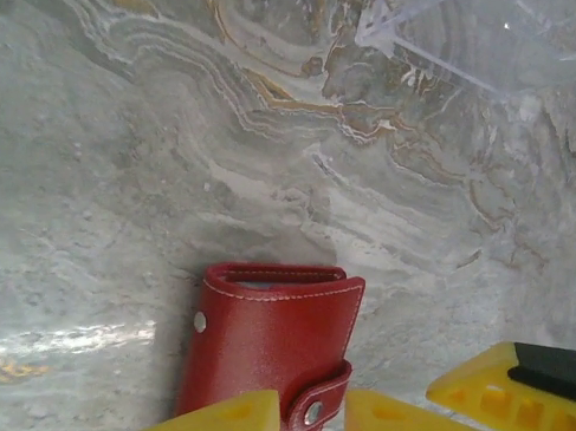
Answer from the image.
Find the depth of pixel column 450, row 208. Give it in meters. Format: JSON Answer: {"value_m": 0.240}
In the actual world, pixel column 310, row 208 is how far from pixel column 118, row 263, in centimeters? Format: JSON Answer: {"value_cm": 7.5}
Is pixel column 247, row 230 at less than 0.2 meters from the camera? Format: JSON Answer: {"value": true}
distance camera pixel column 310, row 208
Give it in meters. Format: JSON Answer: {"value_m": 0.183}
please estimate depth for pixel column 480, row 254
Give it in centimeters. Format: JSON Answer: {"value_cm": 27.2}
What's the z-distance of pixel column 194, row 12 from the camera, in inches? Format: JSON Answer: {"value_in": 5.4}
